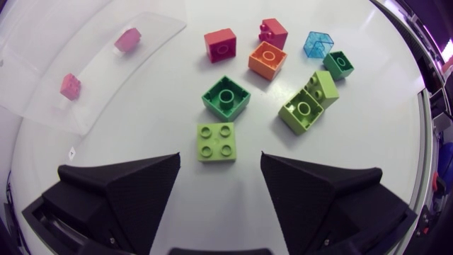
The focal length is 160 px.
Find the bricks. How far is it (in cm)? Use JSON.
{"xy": [127, 40], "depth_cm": 19.5}
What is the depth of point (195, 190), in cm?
13.4
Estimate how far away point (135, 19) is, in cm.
24.1
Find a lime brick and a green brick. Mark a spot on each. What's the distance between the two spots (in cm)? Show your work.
Lime brick: pixel (217, 140), depth ≈ 13.0 cm
Green brick: pixel (226, 97), depth ≈ 15.2 cm
Difference across the image ≈ 3.9 cm
Depth difference = 15.2 − 13.0 = 2.2 cm
Distance = √(difference across the image² + depth difference²) = √(3.9² + 2.2²) = 4.5 cm
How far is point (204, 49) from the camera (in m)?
0.193
